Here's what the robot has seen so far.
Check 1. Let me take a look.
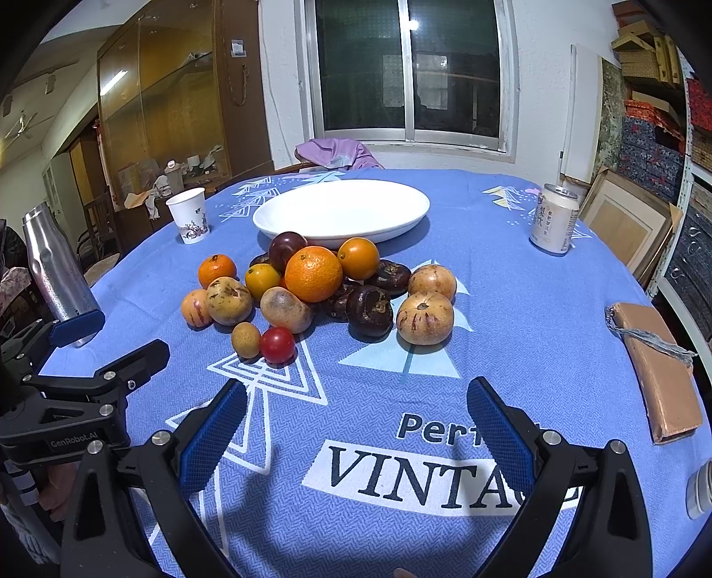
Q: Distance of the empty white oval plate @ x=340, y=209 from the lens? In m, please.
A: 0.428 m.
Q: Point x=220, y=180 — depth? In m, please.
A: 1.099 m.
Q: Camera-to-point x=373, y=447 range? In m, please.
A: 0.146 m.
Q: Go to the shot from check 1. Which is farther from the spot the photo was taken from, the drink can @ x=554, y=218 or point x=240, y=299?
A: The drink can @ x=554, y=218.
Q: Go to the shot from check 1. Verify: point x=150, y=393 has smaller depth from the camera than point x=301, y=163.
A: Yes.
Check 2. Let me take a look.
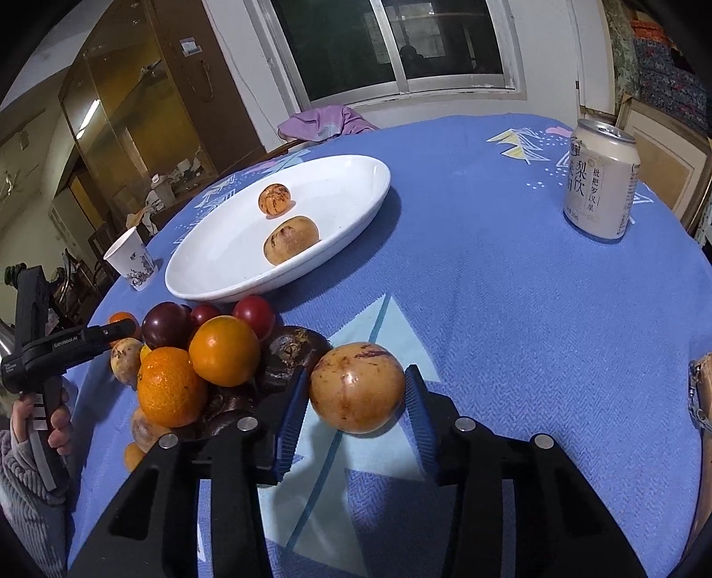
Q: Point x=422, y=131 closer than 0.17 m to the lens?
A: No.
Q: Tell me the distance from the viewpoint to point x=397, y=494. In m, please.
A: 0.099 m.
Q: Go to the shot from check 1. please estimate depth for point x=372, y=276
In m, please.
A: 0.254 m.
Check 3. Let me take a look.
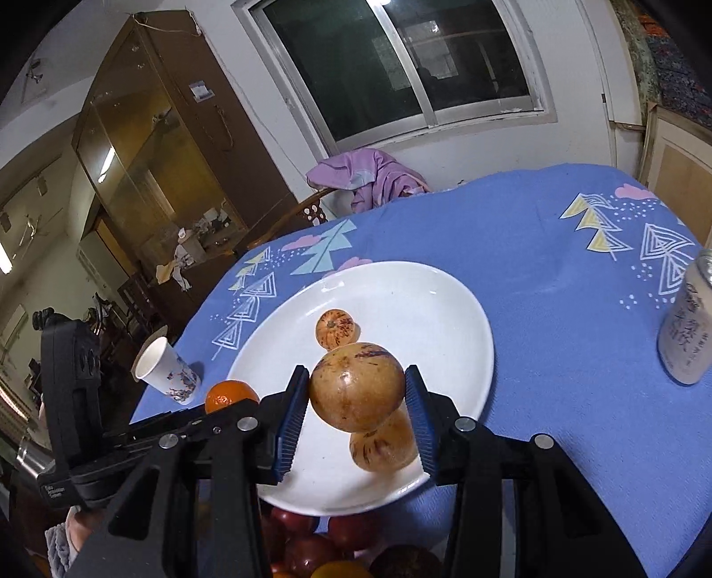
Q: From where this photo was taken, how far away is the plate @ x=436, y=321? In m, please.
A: 0.240 m.
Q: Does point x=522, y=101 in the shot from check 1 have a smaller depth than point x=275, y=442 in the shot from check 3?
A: No.
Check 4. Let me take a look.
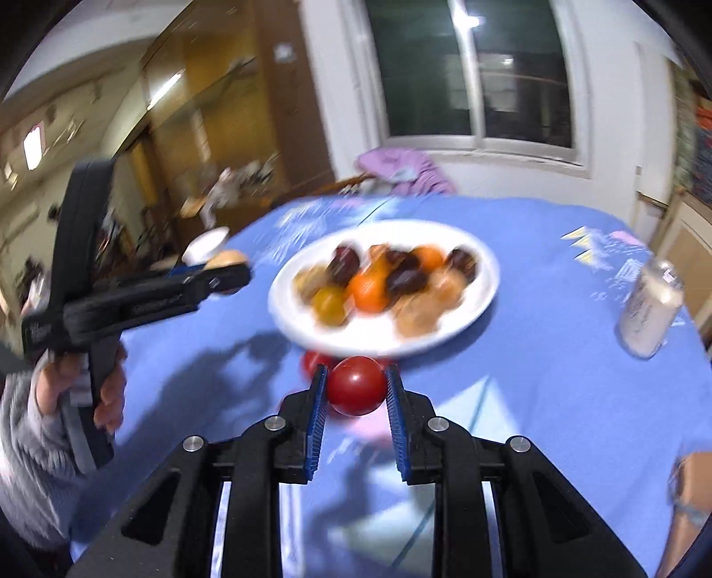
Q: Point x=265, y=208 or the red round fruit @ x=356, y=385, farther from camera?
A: Point x=265, y=208.
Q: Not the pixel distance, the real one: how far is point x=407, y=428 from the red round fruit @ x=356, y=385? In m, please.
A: 0.044 m.
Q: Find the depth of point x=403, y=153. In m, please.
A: 1.023 m.
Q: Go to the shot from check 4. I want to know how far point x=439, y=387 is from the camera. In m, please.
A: 0.213 m.
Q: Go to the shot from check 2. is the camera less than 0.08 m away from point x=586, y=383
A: No.
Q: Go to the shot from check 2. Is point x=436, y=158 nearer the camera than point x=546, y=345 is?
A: No.
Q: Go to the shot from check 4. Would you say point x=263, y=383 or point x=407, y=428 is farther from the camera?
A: Point x=263, y=383.
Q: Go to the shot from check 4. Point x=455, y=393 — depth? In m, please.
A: 0.206 m.
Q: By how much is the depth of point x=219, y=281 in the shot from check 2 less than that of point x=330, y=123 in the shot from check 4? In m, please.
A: 1.040 m.
